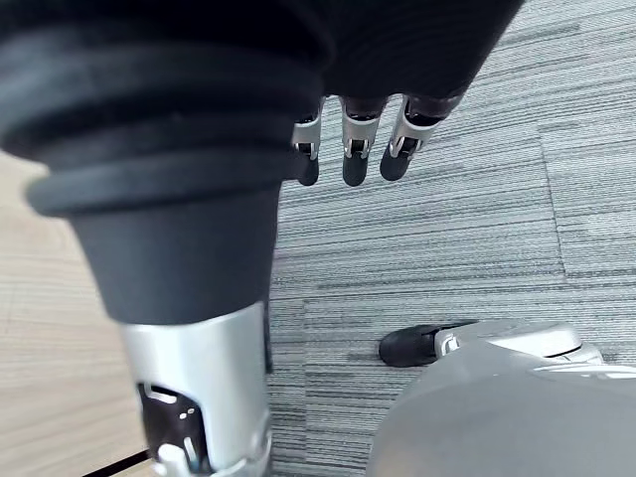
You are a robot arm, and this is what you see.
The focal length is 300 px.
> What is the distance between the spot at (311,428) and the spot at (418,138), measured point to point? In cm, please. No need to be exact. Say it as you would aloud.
Sixty-one centimetres.
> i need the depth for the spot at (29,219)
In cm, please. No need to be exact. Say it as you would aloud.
Twenty-six centimetres.
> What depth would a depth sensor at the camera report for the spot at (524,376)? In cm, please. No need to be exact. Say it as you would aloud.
Fourteen centimetres.
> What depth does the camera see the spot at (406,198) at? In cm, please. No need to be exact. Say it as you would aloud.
Sixty-four centimetres.
